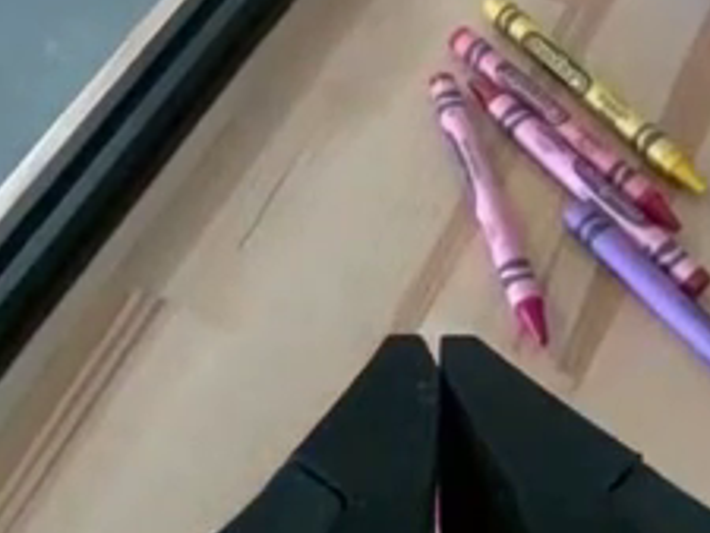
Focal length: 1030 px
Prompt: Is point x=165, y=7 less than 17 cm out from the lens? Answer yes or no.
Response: No.

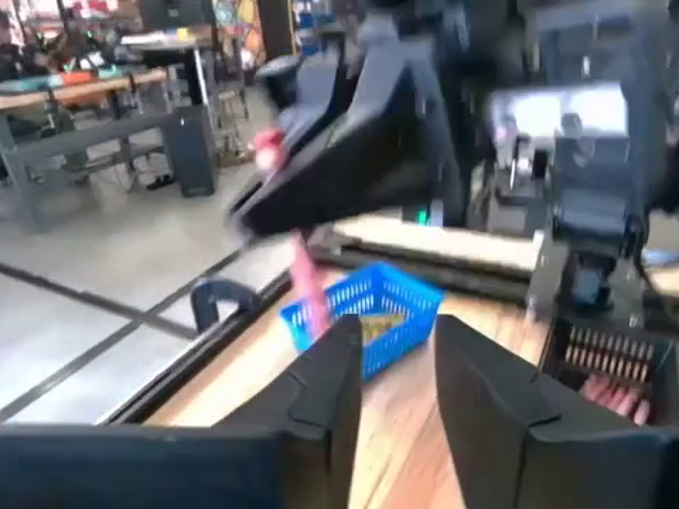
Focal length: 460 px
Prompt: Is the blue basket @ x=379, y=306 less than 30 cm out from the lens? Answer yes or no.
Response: No.

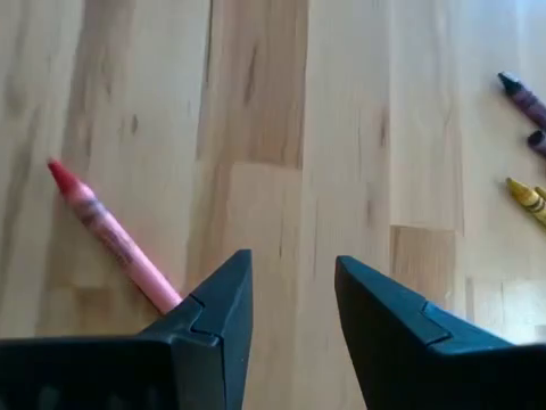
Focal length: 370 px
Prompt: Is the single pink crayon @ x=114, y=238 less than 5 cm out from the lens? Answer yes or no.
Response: No.

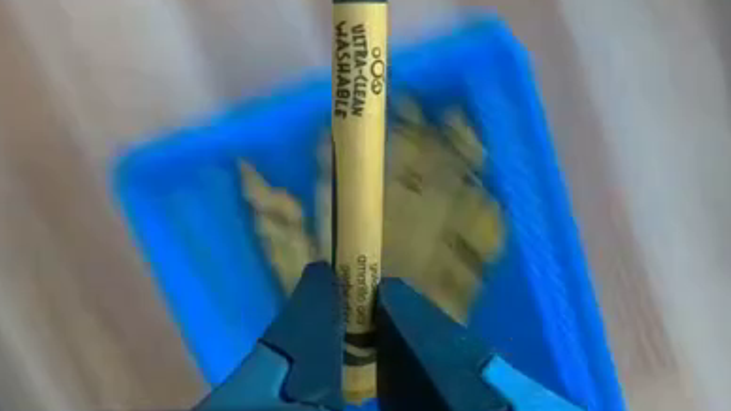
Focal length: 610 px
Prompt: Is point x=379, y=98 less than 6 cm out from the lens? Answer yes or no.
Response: No.

